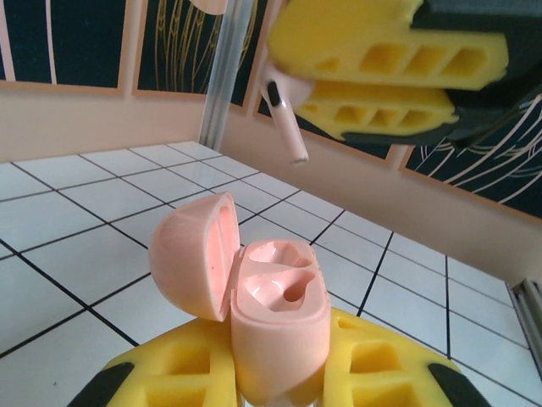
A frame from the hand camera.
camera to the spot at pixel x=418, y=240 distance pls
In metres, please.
0.683 m

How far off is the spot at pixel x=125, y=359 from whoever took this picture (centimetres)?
6.5 cm

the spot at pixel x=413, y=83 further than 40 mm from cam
yep

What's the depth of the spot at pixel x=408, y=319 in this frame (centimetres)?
39.6 cm

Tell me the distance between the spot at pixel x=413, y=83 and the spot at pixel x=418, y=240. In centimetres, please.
65.0 cm

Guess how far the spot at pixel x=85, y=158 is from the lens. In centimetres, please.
54.7 cm

